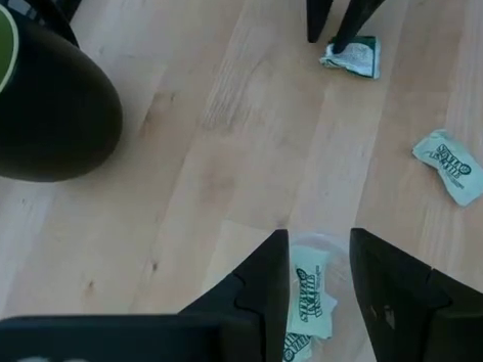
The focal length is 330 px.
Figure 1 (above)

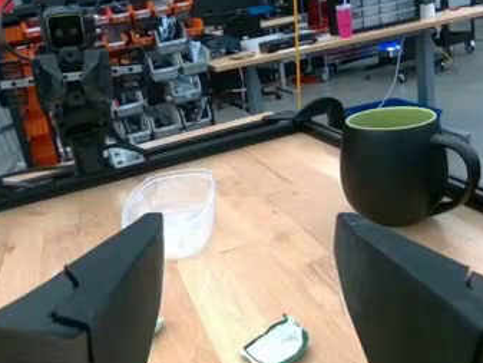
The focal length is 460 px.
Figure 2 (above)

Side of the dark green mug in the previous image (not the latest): left.
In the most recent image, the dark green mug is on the right.
